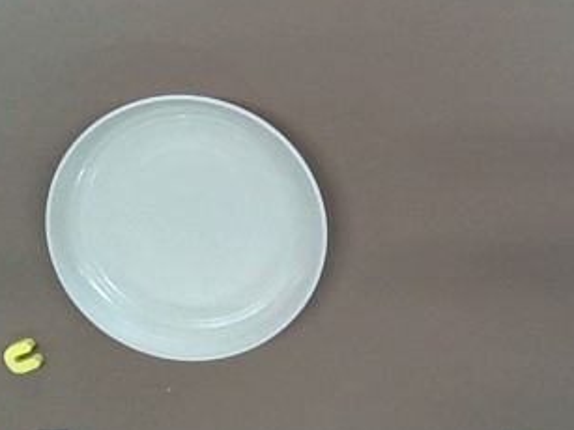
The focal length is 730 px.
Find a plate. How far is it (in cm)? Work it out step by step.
Location: (187, 215)
Opposite edges: (45, 228), (326, 228)
Span in the image = 326 − 45 = 281 px
Actual span ≈ 19.8 cm
Depth = focal length × actual span / span in the image = 730 × 19.8 / 281 = 51.4 cm
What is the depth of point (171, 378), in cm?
57.1
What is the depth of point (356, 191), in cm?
53.2
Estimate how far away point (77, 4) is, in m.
0.493
